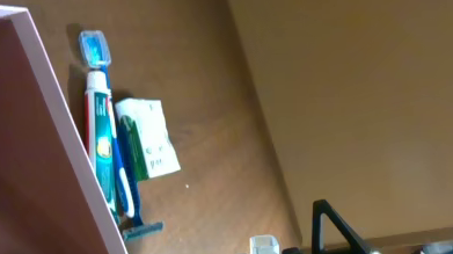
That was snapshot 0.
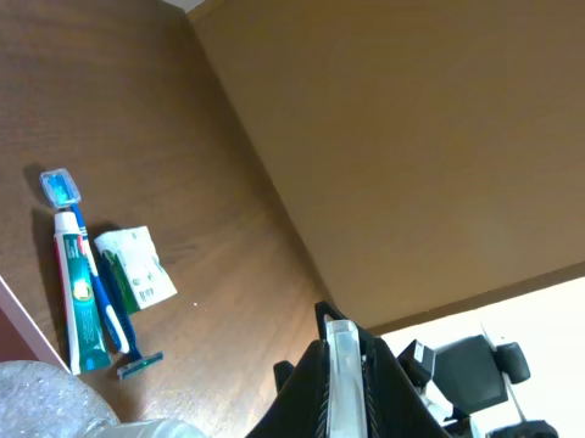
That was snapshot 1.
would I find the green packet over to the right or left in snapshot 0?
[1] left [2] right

[1]

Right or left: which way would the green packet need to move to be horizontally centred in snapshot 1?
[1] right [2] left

[1]

